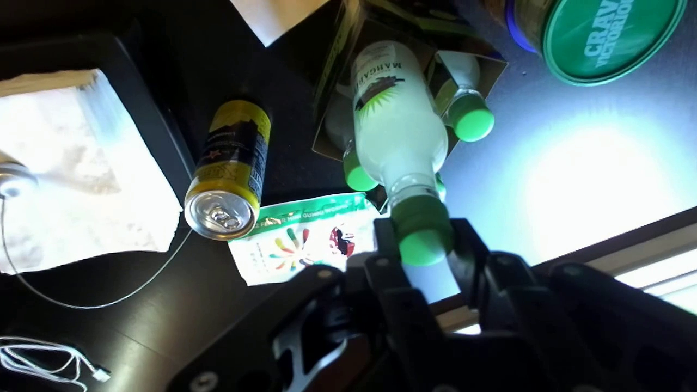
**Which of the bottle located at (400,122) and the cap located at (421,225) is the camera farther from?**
The bottle.

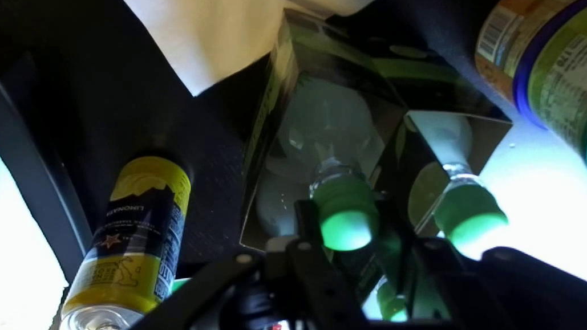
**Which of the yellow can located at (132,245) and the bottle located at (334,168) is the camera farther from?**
The yellow can.

